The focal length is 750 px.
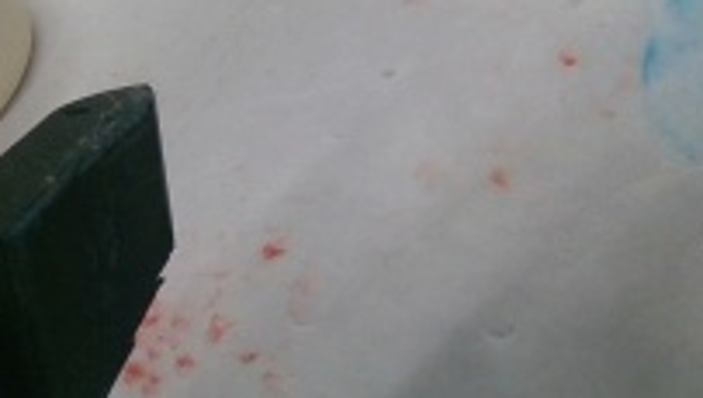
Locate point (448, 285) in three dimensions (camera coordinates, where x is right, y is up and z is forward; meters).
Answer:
(0.017, -0.015, 0.131)

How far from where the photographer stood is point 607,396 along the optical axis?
11.3 cm

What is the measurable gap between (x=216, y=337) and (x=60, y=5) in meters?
0.120

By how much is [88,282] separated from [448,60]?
9.5 centimetres

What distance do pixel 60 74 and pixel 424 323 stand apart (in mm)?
123

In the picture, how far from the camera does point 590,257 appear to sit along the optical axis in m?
0.124

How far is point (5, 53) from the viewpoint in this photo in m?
0.191

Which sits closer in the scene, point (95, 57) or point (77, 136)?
point (77, 136)

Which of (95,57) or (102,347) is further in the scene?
(95,57)

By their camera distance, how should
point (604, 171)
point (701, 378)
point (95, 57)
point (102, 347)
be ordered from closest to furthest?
point (102, 347) < point (701, 378) < point (604, 171) < point (95, 57)

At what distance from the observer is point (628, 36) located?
0.144 m

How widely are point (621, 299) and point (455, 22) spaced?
0.072 meters

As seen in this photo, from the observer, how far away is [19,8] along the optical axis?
0.661ft

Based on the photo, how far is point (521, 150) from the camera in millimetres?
139

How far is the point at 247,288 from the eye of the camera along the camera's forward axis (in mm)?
145

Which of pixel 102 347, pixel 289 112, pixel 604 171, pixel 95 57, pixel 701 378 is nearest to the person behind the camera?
pixel 102 347

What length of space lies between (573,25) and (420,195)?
4.8cm

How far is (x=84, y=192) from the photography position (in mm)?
84

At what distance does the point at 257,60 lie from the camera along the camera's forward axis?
0.175 metres

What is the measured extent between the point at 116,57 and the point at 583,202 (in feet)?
0.406

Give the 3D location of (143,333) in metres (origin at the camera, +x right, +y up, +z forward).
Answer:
(-0.039, -0.026, 0.148)

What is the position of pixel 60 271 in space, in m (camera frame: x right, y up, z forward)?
(-0.029, -0.007, 0.078)

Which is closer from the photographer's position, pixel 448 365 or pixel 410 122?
pixel 448 365
